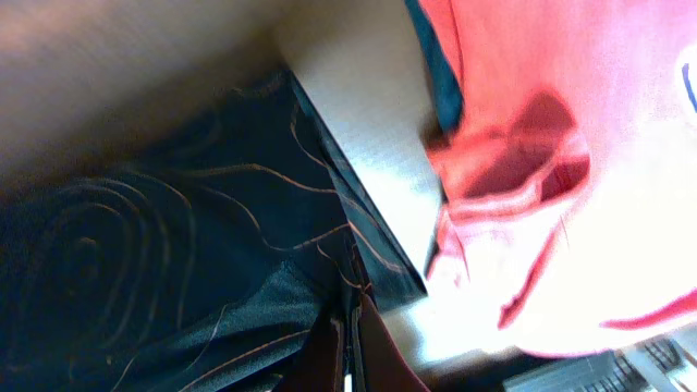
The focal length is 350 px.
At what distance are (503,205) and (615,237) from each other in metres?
0.09

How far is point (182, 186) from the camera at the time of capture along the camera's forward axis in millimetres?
207

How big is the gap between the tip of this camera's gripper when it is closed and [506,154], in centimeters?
13.3

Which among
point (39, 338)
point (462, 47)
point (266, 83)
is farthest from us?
point (39, 338)

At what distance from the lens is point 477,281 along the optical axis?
251mm

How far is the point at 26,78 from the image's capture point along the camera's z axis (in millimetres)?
171

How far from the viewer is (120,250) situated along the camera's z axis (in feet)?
0.73

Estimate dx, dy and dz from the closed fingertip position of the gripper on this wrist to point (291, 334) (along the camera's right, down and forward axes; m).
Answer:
(-0.040, 0.069, 0.165)

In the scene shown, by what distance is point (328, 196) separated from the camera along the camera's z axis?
221 millimetres

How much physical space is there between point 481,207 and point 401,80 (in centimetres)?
8.5

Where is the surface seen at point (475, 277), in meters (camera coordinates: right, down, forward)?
(0.091, 0.058, 0.248)

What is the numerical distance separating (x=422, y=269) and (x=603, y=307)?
0.13m

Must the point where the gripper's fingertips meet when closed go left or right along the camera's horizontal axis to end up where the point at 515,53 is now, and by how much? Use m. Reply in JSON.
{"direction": "right", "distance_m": 0.078}

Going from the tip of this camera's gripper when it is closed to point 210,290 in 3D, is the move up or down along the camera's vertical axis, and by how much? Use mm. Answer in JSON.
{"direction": "down", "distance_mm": 31}

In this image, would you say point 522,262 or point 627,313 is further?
point 627,313

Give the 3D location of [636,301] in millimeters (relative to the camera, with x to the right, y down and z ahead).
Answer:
(206, 75, 248)

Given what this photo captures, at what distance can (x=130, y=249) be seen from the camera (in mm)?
222

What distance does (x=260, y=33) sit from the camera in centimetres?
17.4

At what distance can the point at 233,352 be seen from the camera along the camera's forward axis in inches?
10.29

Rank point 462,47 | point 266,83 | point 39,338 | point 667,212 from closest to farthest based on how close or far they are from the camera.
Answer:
point 462,47 < point 266,83 < point 667,212 < point 39,338

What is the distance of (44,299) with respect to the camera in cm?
23.1

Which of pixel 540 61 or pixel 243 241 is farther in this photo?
pixel 243 241

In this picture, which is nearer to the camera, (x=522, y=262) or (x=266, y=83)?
(x=266, y=83)

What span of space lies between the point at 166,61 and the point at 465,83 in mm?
147

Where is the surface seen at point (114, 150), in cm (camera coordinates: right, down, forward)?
(-12.7, -2.4, 19.4)

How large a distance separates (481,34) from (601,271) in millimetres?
180

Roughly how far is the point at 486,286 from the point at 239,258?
173 mm
